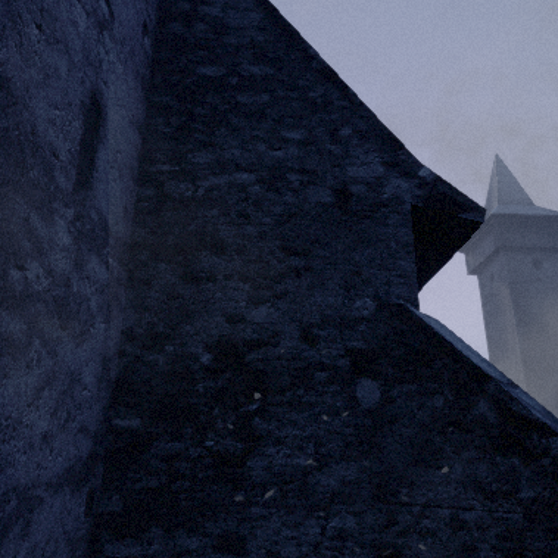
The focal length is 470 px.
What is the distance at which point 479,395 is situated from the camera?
10.2 ft

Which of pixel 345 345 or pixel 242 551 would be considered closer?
pixel 242 551

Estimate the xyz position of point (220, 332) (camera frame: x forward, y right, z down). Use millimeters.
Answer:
(3867, -443, 414)

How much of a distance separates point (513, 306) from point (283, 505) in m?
19.8

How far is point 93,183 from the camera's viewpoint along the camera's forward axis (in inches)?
131

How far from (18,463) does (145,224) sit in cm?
221

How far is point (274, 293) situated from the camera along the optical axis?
13.0 feet

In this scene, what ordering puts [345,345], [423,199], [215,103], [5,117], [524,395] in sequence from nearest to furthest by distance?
[5,117], [524,395], [345,345], [423,199], [215,103]

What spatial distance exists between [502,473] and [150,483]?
2403mm

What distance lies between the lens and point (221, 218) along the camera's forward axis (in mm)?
4205

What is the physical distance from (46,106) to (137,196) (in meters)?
1.61

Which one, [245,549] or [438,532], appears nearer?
[438,532]

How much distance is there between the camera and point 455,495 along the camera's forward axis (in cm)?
305

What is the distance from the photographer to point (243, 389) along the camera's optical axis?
3713 mm

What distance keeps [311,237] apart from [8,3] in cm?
254

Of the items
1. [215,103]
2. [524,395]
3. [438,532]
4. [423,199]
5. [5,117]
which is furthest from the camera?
[215,103]

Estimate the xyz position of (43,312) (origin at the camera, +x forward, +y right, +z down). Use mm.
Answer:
(2683, -1222, 171)

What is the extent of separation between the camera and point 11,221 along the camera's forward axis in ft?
7.78

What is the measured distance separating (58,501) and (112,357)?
1.07 metres

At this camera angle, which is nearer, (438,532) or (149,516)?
(438,532)

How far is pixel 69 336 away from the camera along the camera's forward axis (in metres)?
3.00

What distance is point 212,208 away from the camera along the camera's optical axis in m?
4.24

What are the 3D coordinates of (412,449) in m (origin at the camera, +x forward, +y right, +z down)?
(3.32, 0.98, 1.22)
